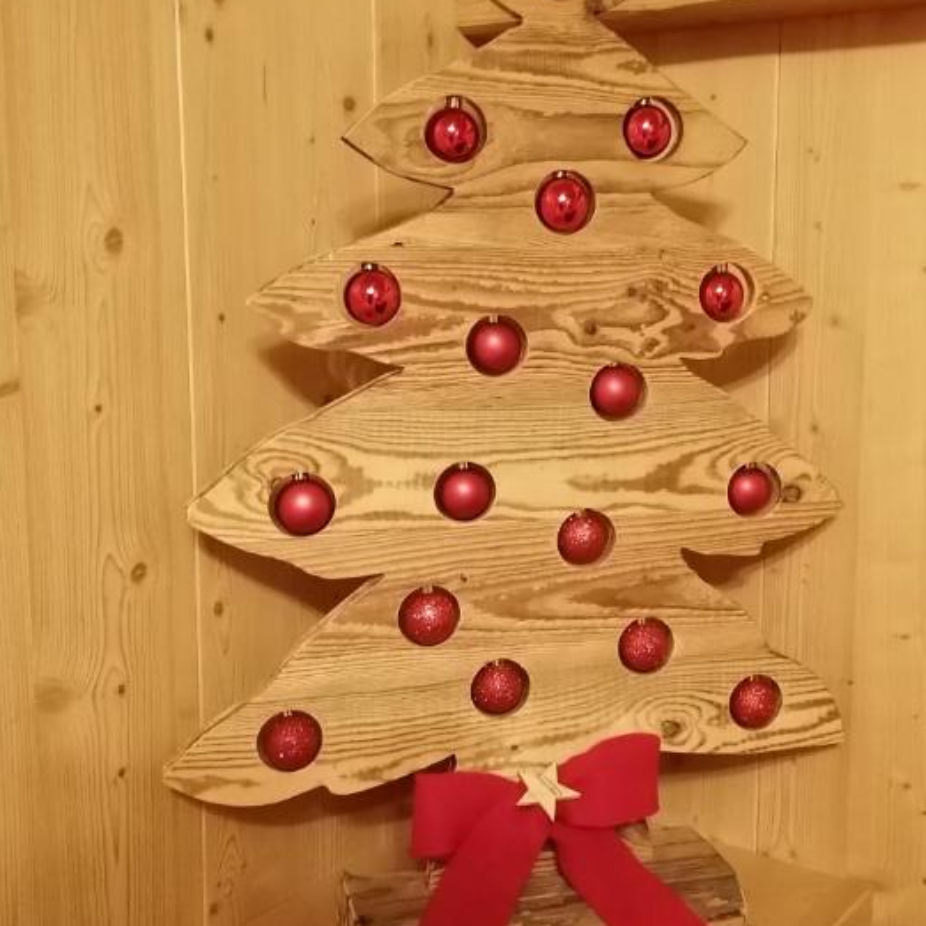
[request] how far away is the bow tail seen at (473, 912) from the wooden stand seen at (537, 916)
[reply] 0.07m.
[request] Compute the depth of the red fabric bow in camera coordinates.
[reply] 1.41m.
